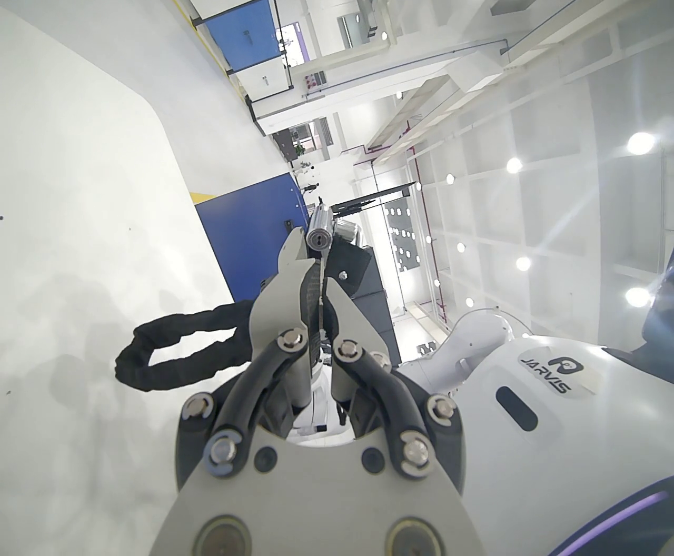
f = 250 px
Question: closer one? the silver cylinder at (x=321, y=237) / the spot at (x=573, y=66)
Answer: the silver cylinder at (x=321, y=237)

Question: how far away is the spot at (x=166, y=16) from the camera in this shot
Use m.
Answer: 2.20 m

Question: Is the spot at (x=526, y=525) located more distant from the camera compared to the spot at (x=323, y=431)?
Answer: nope

